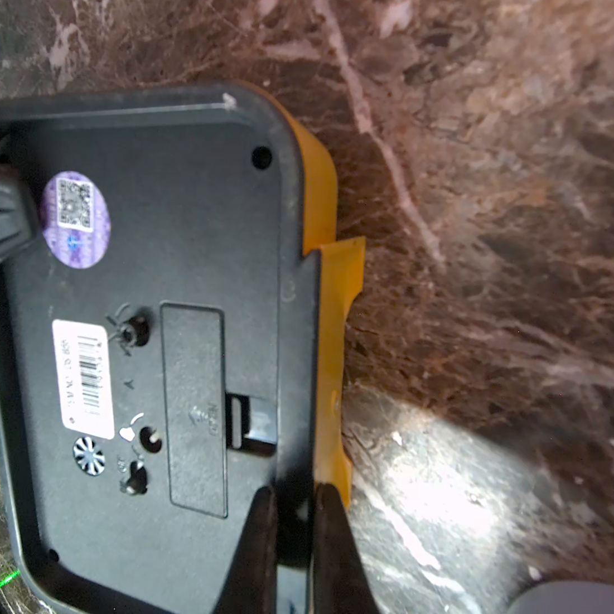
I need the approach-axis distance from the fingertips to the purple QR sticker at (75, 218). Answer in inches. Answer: 1.7 inches
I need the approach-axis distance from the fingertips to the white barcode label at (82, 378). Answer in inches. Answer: 1.2 inches
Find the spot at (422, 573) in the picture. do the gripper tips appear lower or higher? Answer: higher
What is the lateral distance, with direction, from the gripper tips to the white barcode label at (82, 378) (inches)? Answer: left 2.6 inches
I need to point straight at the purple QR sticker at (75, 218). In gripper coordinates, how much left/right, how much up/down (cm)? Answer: left 6.4 centimeters, up 5.6 centimeters
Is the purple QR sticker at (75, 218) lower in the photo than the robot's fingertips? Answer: no
